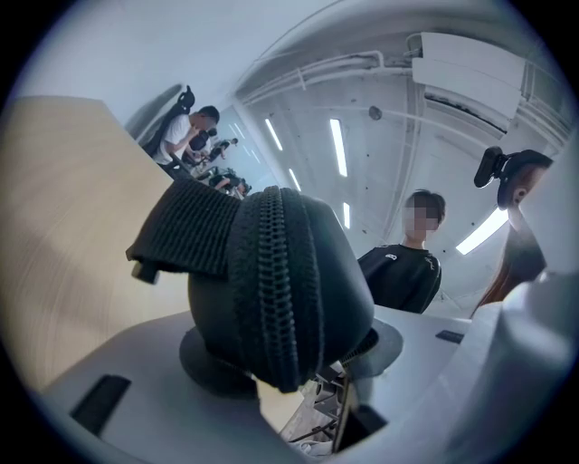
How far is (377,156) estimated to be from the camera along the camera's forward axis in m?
2.349

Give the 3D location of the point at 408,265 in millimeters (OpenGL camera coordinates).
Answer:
(545, -168, -510)

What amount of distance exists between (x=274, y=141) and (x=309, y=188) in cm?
244.6

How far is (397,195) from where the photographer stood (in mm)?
2475

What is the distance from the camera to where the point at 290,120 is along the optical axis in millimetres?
3906

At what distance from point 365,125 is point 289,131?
3073 millimetres

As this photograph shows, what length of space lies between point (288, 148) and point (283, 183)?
5.184 ft

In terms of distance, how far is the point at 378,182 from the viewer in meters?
2.771

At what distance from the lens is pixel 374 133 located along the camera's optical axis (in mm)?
2059

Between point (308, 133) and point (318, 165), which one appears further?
point (318, 165)

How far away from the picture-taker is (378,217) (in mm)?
3480

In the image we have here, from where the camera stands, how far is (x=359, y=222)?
4501 millimetres

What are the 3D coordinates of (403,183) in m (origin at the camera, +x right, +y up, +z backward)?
(2.166, 0.888, -2.115)

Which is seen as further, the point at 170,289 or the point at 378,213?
the point at 378,213

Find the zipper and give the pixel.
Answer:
(276,282)

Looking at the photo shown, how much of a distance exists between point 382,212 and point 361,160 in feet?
4.756

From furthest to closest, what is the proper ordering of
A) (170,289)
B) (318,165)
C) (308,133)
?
(318,165)
(308,133)
(170,289)

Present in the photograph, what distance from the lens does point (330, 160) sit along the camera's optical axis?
12.527 feet
